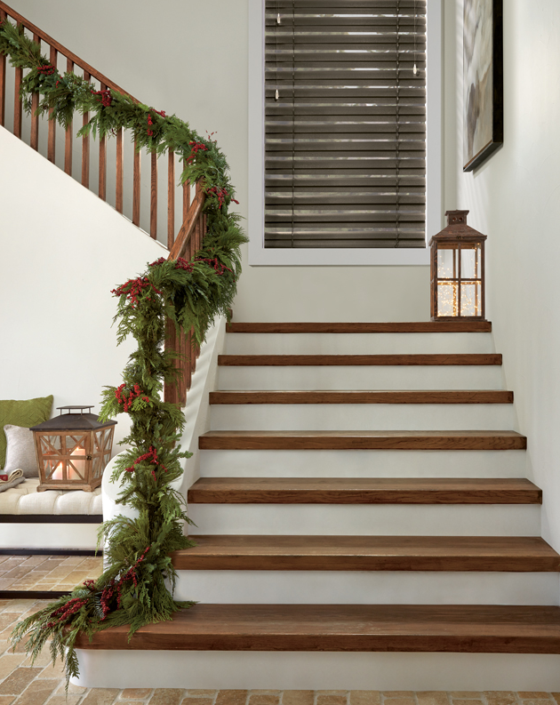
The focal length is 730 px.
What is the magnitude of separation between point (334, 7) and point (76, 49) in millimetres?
2059

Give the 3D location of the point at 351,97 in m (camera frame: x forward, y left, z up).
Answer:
(5.60, -0.56, 1.99)

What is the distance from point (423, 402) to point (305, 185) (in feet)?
8.42

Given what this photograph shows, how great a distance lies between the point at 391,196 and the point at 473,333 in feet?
6.06

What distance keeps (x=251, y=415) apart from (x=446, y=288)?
1.44m

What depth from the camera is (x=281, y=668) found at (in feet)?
8.61

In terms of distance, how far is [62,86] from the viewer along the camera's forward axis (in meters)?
4.47

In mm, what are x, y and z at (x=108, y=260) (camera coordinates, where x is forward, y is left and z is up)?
(4643, 1100, 595)

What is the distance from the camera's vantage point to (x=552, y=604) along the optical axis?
9.30 feet

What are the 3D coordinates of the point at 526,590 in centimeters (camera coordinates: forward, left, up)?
(283, -94, -90)

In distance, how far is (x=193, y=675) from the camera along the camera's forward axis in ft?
8.64

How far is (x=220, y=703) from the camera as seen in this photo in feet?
8.31

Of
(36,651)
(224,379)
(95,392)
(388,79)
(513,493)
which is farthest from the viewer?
(388,79)

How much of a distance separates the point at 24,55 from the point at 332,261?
258 centimetres

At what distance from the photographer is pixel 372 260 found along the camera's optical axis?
18.3 feet

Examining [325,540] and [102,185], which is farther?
[102,185]

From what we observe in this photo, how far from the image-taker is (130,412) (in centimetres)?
277

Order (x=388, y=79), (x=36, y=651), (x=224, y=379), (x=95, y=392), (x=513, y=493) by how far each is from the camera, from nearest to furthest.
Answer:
(x=36, y=651) → (x=513, y=493) → (x=224, y=379) → (x=95, y=392) → (x=388, y=79)

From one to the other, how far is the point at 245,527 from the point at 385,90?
12.6 ft

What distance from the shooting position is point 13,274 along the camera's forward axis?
4689 millimetres

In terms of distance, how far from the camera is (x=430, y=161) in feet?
18.2

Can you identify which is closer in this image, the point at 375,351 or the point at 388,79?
the point at 375,351

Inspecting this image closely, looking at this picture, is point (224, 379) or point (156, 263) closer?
point (156, 263)
